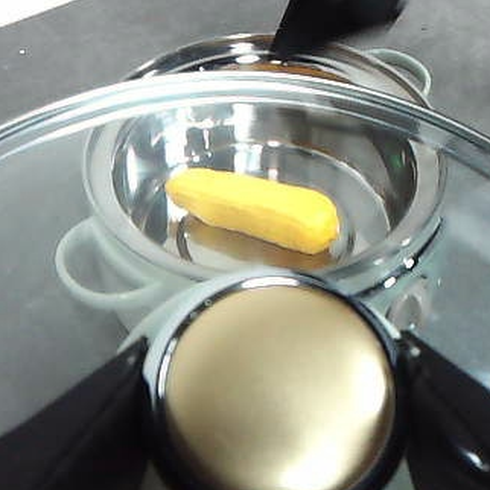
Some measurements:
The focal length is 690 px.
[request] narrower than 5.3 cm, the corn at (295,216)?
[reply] Yes.
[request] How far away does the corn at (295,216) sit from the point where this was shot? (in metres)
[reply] 0.422 m.
